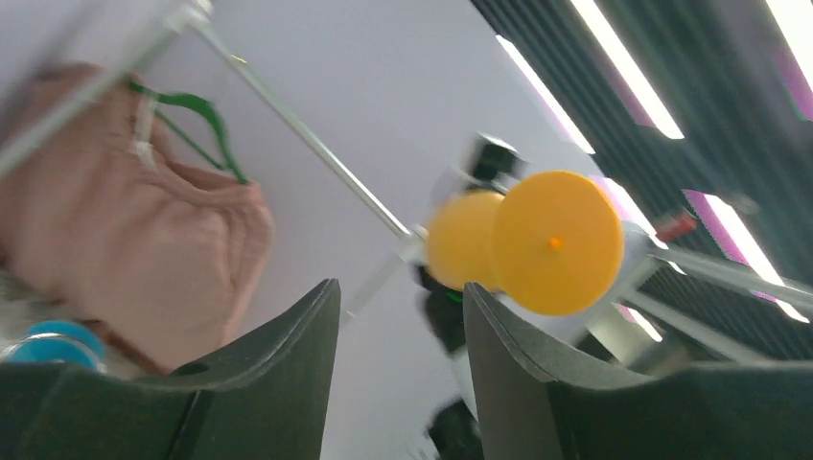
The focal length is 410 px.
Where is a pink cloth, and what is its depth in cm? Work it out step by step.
Pixel: (136, 241)
Edge pixels: (35, 152), (242, 312)
Size in pixels = √((242 − 35)² + (312 − 152)²) = 262 px
Real size ≈ 38.7 cm
Depth = focal length × real size / size in pixels = 410 × 38.7 / 262 = 60.6 cm
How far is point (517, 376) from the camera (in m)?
0.076
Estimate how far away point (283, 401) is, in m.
0.079
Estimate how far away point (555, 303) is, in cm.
22.5
